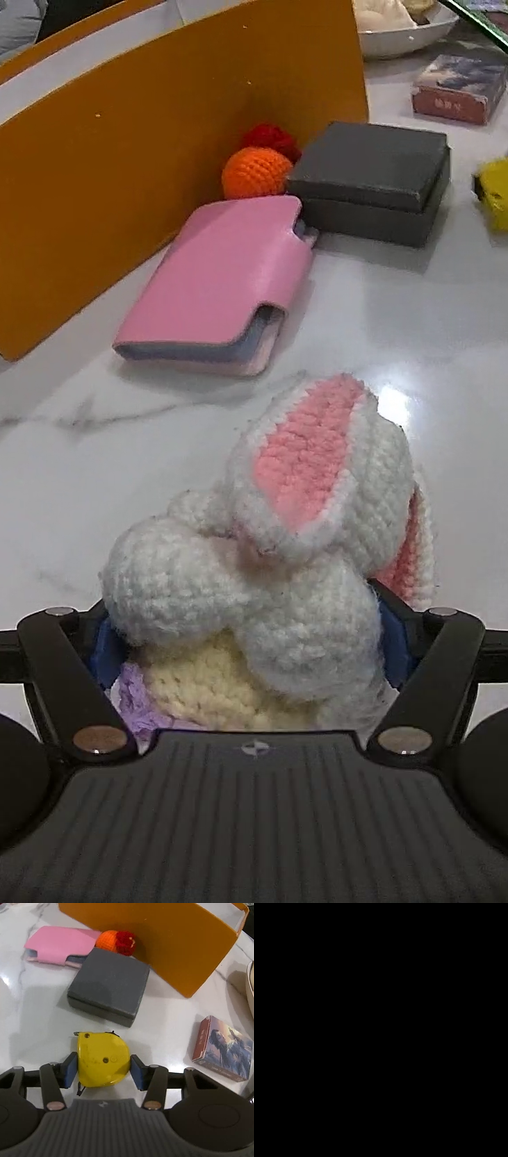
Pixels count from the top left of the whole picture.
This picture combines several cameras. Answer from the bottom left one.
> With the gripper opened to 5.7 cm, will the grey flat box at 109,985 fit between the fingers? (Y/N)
N.
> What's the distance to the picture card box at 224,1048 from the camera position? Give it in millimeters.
Approx. 151 mm.
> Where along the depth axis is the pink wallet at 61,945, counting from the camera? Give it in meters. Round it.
Approx. 0.20 m.
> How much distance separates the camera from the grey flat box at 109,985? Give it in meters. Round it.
Approx. 0.16 m.
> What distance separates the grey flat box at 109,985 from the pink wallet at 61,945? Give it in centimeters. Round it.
Approx. 10 cm.
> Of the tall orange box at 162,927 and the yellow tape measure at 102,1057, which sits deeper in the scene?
The tall orange box.
